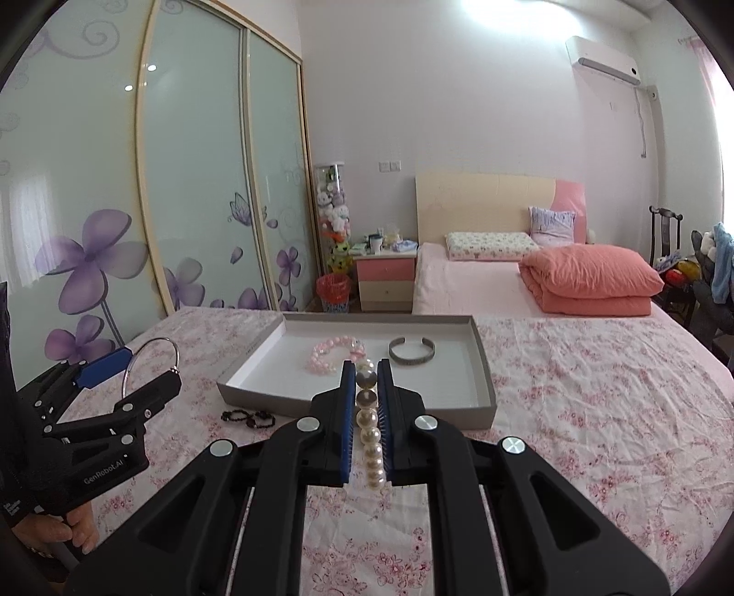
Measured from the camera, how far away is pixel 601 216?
71.47 inches

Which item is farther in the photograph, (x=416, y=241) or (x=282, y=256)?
(x=416, y=241)

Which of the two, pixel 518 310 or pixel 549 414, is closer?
pixel 549 414

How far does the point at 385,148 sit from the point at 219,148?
1331 mm

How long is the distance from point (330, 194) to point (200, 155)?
1145 millimetres

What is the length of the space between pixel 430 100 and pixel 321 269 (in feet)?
5.780

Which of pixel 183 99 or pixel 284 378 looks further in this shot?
pixel 183 99

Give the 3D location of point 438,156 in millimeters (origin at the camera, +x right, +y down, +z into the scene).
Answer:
(570, -1120, 2002)

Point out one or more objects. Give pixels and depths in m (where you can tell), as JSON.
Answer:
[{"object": "shallow grey cardboard tray", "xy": [486, 367], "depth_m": 0.308}, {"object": "pink bead bracelet", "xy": [330, 355]}, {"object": "grey metal cuff bangle", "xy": [412, 352]}, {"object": "black bead bracelet", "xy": [248, 417]}]

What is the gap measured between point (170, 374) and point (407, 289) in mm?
1997

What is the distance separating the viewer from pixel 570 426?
226 mm

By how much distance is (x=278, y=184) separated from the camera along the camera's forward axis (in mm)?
1780

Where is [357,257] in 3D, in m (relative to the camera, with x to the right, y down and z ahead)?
(-0.070, -0.298, 2.089)

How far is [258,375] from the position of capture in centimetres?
37.4

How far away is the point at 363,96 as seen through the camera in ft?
6.266

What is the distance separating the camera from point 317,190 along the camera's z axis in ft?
7.016

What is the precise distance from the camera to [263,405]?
298 mm

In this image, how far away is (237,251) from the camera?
56.55 inches
